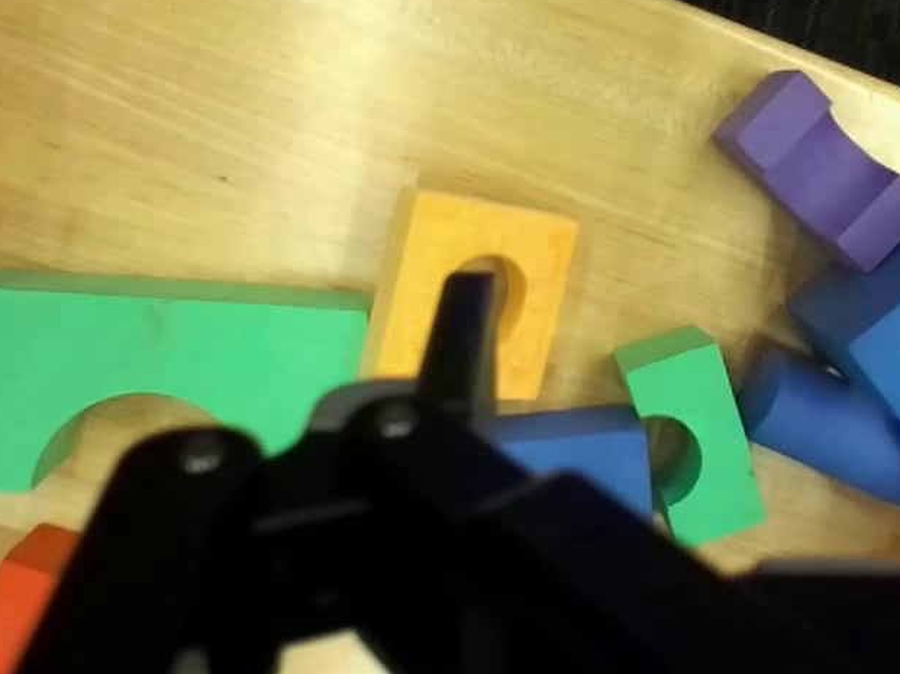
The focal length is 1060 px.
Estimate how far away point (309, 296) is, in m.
0.413
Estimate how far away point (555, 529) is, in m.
0.089
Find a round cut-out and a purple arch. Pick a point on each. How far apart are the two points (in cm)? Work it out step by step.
Round cut-out: pixel (722, 434), depth ≈ 41.7 cm
Purple arch: pixel (826, 170), depth ≈ 42.4 cm
Offset across the image ≈ 11.2 cm
Depth offset = 42.4 − 41.7 = 0.7 cm
Straight-line distance = √(offset across the image² + depth offset²) = √(11.2² + 0.7²) = 11.2 cm
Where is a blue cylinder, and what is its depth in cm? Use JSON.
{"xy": [835, 434], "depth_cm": 41.8}
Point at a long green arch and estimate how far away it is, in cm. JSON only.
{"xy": [245, 345], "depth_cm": 39.7}
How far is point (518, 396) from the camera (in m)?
0.428
